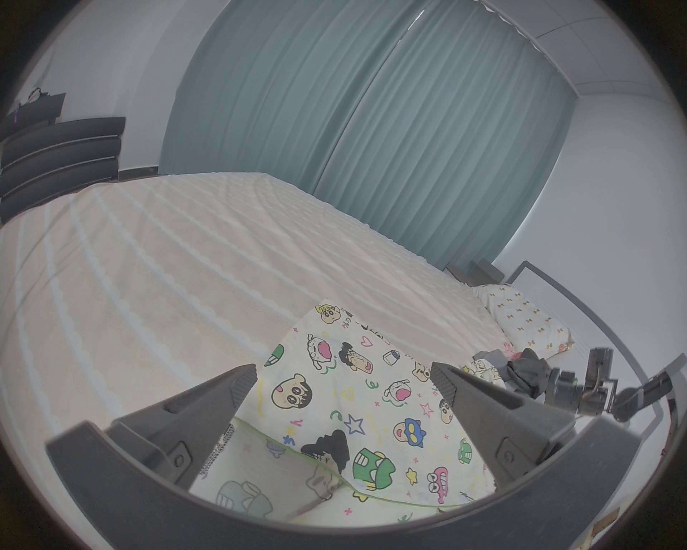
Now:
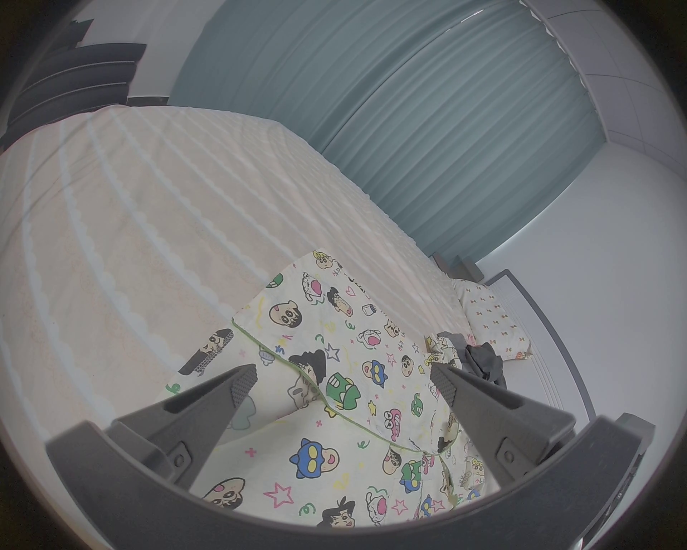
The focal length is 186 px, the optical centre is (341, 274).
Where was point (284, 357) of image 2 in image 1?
[296, 448]
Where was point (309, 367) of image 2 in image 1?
[327, 456]
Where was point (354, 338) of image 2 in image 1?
[379, 398]
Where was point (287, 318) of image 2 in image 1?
[294, 397]
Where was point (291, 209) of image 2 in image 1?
[285, 262]
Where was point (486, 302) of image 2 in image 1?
[514, 302]
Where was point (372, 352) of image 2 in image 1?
[403, 408]
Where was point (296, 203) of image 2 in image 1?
[291, 254]
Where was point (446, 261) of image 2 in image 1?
[461, 270]
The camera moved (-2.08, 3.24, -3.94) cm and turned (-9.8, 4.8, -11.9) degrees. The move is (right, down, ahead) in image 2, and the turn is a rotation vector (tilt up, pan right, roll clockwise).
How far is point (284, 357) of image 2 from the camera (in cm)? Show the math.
Same point in image 1: (296, 448)
Lens distortion: too large to triangulate
Estimated depth ≈ 19.1 cm
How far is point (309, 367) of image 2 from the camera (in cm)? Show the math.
Same point in image 1: (327, 456)
Lens distortion: too large to triangulate
Estimated depth ≈ 19.7 cm
